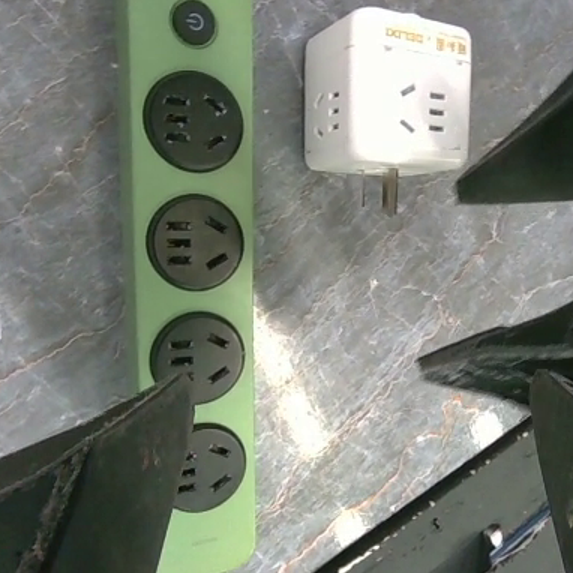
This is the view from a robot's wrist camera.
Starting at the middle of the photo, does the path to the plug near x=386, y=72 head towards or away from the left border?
Away from.
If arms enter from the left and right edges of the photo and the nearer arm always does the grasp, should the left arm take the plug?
No.
